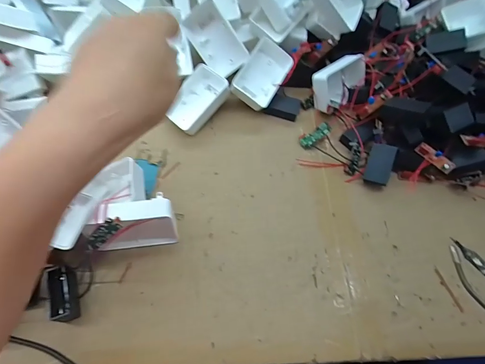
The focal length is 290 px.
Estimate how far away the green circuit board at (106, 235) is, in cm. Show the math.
Endpoints: (88, 246), (119, 218)
True size ~ 4.0 cm
Size in pixels = sqrt((119 - 88)**2 + (246 - 218)**2) = 42 px
Depth = focal length * true size / size in pixels = 290 * 4.0 / 42 = 27.6 cm
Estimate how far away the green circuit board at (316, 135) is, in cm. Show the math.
Endpoints: (301, 146), (329, 126)
True size ~ 4.8 cm
Size in pixels = sqrt((329 - 301)**2 + (146 - 126)**2) = 34 px
Depth = focal length * true size / size in pixels = 290 * 4.8 / 34 = 40.9 cm
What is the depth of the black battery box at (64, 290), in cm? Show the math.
Endpoints: (59, 265), (65, 322)
True size ~ 5.7 cm
Size in pixels = sqrt((65 - 59)**2 + (322 - 265)**2) = 57 px
Depth = focal length * true size / size in pixels = 290 * 5.7 / 57 = 29.0 cm
